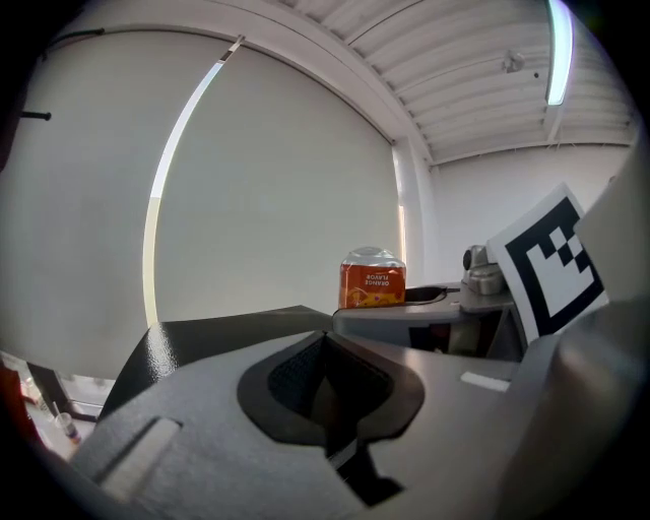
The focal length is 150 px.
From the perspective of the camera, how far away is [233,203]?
0.509m

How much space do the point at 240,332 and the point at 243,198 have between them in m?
0.489

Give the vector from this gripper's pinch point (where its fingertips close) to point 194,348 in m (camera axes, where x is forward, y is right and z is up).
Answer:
(0.066, -0.211, -0.089)

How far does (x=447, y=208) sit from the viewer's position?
73.76 inches

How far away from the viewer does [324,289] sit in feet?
2.584

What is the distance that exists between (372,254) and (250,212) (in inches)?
22.09

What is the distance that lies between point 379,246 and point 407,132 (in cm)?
148.3

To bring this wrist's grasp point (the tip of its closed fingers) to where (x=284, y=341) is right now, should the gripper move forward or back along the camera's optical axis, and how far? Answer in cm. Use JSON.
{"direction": "back", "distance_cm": 2.4}

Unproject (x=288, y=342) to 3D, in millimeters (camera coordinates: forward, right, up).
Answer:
(85, -22, -52)

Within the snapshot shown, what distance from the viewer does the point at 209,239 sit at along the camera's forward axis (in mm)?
460

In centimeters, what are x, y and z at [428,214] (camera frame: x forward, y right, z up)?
(152.9, 118.5, 49.6)

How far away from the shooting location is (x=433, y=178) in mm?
1971

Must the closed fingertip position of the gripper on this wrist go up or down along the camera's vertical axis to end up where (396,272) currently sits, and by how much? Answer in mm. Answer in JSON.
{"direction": "up", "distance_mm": 41}

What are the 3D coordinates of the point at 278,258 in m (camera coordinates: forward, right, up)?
(0.631, -0.193, -0.002)

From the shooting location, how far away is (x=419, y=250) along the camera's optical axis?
4.514 feet

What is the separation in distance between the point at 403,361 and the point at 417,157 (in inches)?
87.55

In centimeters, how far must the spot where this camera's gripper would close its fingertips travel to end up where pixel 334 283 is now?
73.3

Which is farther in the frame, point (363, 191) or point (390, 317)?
point (363, 191)

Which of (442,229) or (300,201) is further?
(442,229)

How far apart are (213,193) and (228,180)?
77 millimetres

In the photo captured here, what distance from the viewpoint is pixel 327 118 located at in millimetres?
834

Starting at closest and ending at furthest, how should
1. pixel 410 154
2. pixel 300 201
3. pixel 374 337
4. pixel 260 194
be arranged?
1. pixel 374 337
2. pixel 260 194
3. pixel 300 201
4. pixel 410 154

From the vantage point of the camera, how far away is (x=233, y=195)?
507mm

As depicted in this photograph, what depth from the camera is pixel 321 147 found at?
0.793 m

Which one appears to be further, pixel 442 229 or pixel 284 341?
pixel 442 229

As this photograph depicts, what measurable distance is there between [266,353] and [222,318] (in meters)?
0.341

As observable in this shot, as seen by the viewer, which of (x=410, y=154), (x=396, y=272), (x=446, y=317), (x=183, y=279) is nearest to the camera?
(x=446, y=317)
